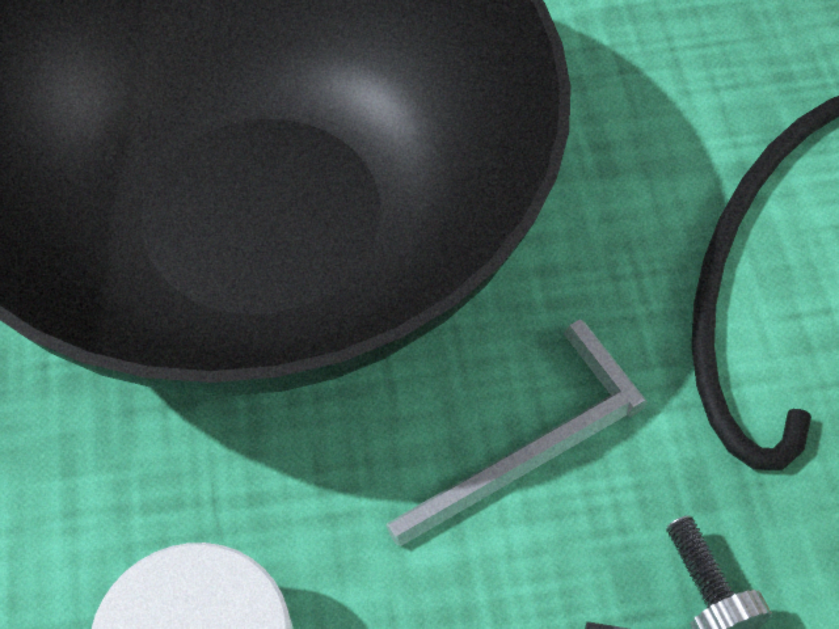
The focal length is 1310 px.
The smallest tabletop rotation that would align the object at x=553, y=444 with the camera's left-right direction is 31°.
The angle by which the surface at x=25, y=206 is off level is 47°.
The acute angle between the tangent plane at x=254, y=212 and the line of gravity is 90°.
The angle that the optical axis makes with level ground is 59°.
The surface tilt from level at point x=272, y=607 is 0°.
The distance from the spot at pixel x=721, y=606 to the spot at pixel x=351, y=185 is 16.6cm.
